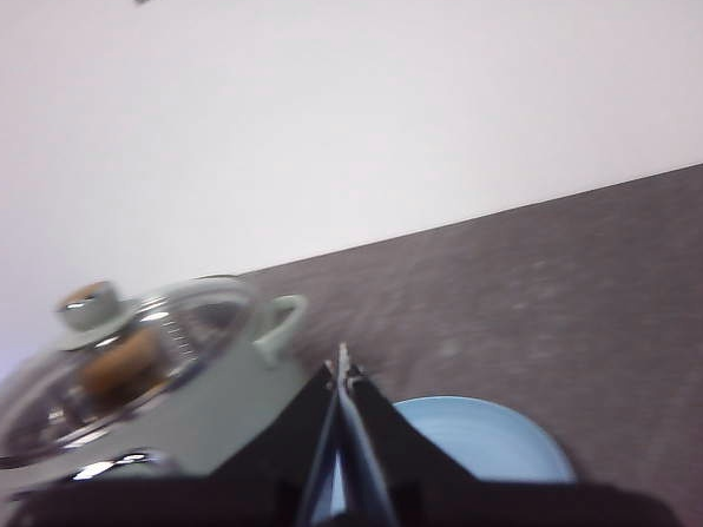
Question: Suppose a robot drags the plate at pixel <471, 440> a little to the right. Relative to the image, is that toward the centre or away from the centre?
Answer: Away from the centre

Question: On which side of the steamer at pixel <189, 406>, left or right as the camera sees it, should a brace go so it doesn't tip when the gripper pushes it sideways?
Answer: Left

Question: If a hand at the photo's centre reaches for the steamer at pixel <189, 406>, does it go left or right?
Answer: Left

